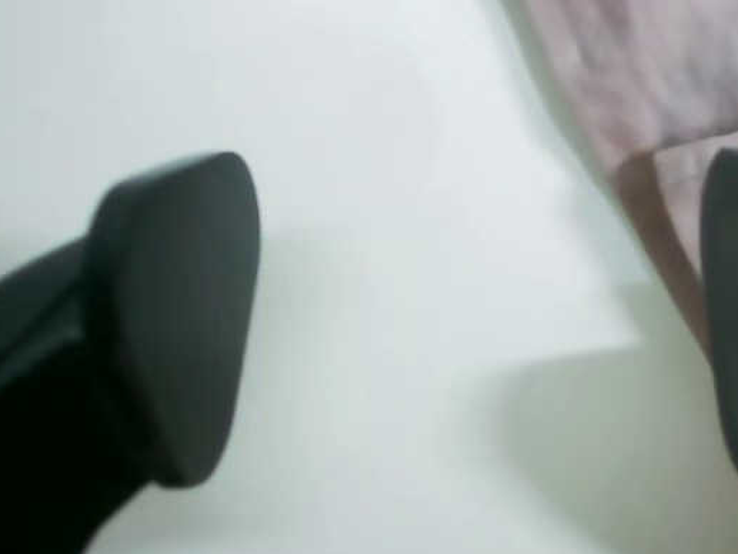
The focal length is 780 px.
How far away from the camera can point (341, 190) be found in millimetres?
245

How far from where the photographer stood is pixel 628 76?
19.8cm

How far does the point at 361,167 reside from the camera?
240 millimetres

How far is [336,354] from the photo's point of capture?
256 mm

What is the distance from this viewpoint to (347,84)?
0.238 meters

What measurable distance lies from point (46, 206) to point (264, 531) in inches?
5.52

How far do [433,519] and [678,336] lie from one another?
9.9 centimetres

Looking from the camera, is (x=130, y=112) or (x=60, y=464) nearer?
(x=60, y=464)

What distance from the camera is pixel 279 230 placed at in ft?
0.847

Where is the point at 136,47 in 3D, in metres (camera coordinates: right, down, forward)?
(-0.076, -0.077, 0.272)

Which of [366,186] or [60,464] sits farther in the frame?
[366,186]

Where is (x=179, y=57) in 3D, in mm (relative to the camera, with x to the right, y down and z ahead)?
(-60, -72, 265)

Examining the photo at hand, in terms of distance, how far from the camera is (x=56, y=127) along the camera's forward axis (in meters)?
0.293

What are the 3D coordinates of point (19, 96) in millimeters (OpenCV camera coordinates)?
(-122, -65, 298)

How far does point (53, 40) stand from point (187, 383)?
0.231m

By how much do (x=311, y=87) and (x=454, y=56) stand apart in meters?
0.048

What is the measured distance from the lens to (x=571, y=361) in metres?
0.219

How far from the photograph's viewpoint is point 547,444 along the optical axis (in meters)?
0.227

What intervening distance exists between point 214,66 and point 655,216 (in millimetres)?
148

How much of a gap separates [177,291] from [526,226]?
142 mm

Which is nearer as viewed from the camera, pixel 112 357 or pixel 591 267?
pixel 112 357
